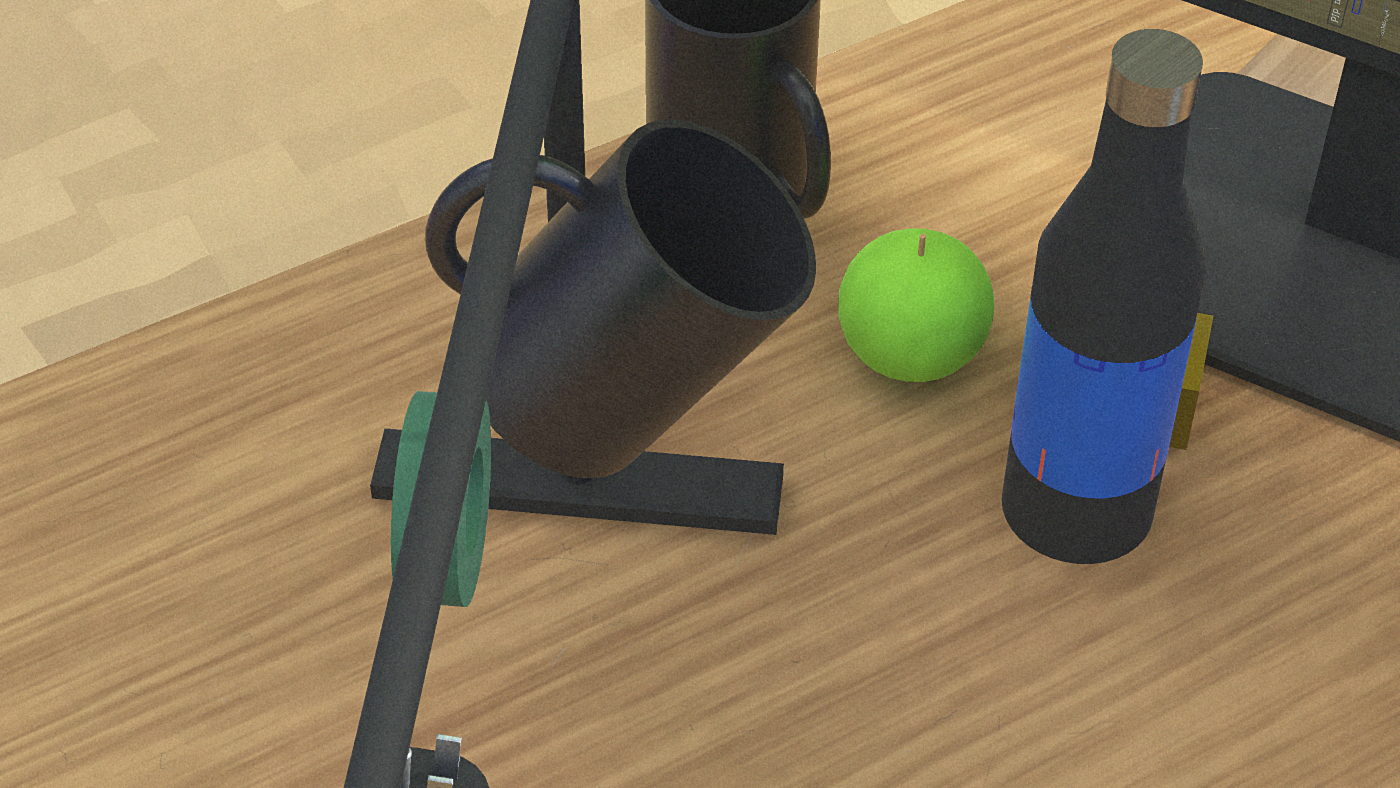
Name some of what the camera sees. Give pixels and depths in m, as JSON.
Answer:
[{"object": "mug", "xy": [620, 305], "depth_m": 0.818}]

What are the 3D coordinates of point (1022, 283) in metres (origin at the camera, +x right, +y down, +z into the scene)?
(0.137, -0.047, 1.126)

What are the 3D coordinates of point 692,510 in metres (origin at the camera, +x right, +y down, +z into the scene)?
(-0.003, 0.045, 1.026)

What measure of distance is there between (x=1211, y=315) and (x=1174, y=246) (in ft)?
0.520

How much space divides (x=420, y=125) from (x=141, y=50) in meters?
0.282

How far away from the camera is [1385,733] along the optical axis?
0.972 metres

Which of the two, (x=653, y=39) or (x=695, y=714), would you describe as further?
(x=653, y=39)

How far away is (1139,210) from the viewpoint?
90.2 centimetres

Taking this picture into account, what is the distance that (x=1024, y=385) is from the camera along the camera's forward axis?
98.2 cm

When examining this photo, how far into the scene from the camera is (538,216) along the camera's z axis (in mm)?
1151

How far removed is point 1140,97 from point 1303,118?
338 millimetres

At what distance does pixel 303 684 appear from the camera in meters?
0.983

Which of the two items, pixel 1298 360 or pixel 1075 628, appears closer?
pixel 1075 628

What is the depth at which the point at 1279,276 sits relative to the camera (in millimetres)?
1114

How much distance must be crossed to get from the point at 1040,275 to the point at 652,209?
0.150m

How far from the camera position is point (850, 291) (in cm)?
106.2

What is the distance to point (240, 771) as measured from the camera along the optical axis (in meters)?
0.957

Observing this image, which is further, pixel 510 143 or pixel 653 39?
pixel 653 39
